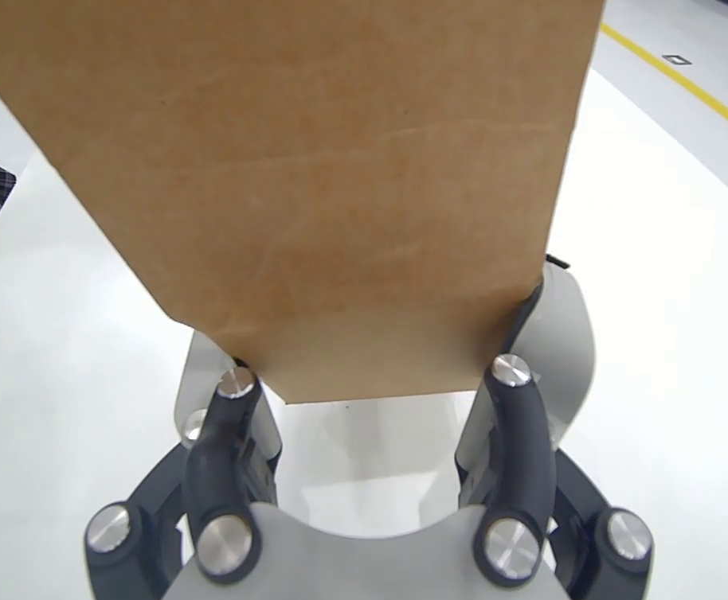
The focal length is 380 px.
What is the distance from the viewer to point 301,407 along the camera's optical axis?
0.688 ft

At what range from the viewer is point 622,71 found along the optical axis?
5.486 feet

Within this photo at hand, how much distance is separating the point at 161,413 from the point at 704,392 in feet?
0.989

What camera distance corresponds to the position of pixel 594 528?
73 mm

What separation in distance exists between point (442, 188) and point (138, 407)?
220 millimetres

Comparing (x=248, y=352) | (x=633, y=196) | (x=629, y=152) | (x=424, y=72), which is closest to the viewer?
(x=424, y=72)

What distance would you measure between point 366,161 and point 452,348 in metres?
0.064

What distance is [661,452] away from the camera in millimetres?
182

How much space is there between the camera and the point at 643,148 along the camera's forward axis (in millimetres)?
319

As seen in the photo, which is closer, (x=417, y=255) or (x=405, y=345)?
(x=417, y=255)

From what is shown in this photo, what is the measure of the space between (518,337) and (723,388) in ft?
0.670

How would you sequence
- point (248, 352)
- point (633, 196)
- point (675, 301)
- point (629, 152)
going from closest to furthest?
1. point (248, 352)
2. point (675, 301)
3. point (633, 196)
4. point (629, 152)

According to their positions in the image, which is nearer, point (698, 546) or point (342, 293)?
point (342, 293)

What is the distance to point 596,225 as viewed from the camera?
0.887 ft

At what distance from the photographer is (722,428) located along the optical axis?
0.608ft

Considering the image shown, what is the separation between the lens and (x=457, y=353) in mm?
111

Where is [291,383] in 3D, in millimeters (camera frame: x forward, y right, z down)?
(120, -23, 26)

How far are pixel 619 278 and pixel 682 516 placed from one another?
0.141 metres

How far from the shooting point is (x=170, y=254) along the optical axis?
0.074 metres

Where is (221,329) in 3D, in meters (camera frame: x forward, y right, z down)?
(0.095, -0.035, 0.007)

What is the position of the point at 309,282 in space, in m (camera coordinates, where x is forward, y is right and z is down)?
(0.082, -0.013, -0.004)

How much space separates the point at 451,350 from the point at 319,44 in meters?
0.083

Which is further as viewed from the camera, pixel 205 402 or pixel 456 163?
pixel 205 402
